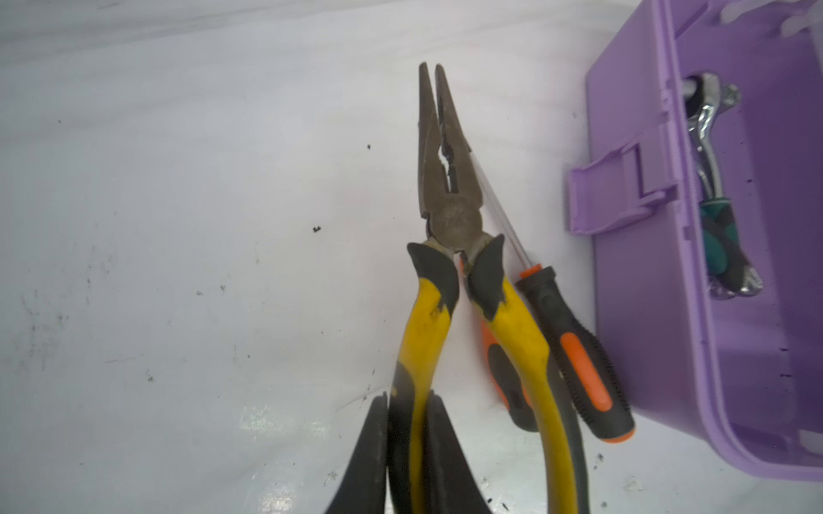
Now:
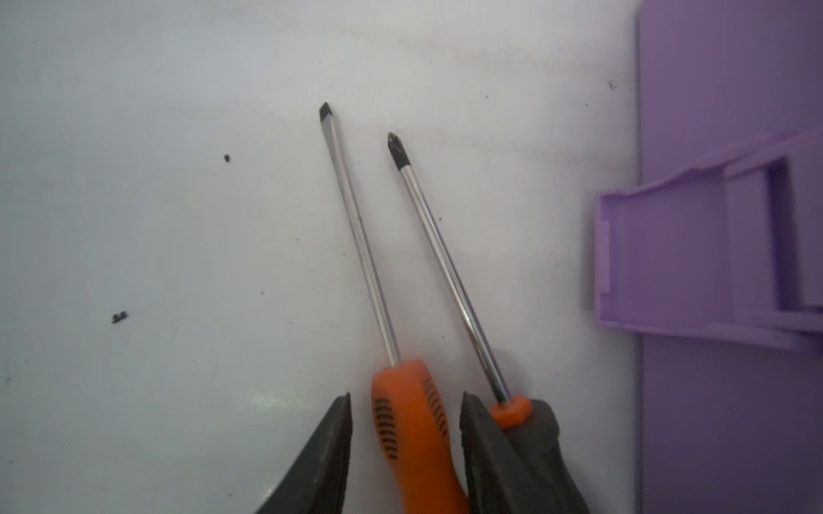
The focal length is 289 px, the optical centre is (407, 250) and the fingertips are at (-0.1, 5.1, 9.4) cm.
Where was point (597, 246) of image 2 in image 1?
[570, 195]
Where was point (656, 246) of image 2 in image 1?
[598, 190]
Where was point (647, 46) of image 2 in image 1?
[591, 95]
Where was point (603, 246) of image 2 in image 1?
[573, 194]
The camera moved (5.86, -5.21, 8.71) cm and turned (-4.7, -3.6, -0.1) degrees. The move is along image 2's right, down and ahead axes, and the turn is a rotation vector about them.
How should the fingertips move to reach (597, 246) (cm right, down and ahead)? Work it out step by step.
Match in image 1: (570, 195)
Lens distortion: small
Corrected for the turn = (570, 195) rotated by (4.7, 3.6, 0.1) degrees = (599, 168)
Disparity in y = 168 - 246 = -78 px
Pixels from centre = 168 - 250 = -82 px
Depth = (focal length * move down - pixels from centre * move ahead) / disparity = (289 * (-5.21) - (-82) * 8.71) / (-78) = (-1505.69 - (-714.22)) / (-78) = -791.47 / (-78) = 10.1 cm
Right of the camera = (x - centre x) * depth / focal length = (597 - 407) * 10.1 / 289 = 6.6 cm
Down from the camera = (y - centre y) * depth / focal length = (246 - 250) * 10.1 / 289 = -0.1 cm
From the fingertips = (right, down, depth) - fingertips = (6.6, -0.1, 10.1) - (-0.1, 5.1, 9.4) = (6.7, -5.2, 0.7) cm
Between the fingers? no
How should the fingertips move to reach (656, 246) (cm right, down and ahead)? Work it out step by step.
Match in image 1: (598, 190)
Lens distortion: small
Corrected for the turn = (598, 190) rotated by (4.7, 3.6, 0.1) degrees = (630, 162)
Disparity in y = 162 - 246 = -84 px
Pixels from centre = 162 - 250 = -88 px
Depth = (focal length * move down - pixels from centre * move ahead) / disparity = (289 * (-5.21) - (-88) * 8.71) / (-84) = (-1505.69 - (-766.48)) / (-84) = -739.21 / (-84) = 8.8 cm
Right of the camera = (x - centre x) * depth / focal length = (656 - 407) * 8.8 / 289 = 7.6 cm
Down from the camera = (y - centre y) * depth / focal length = (246 - 250) * 8.8 / 289 = -0.1 cm
From the fingertips = (right, down, depth) - fingertips = (7.6, -0.1, 8.8) - (-0.1, 5.1, 9.4) = (7.7, -5.2, -0.6) cm
Between the fingers? no
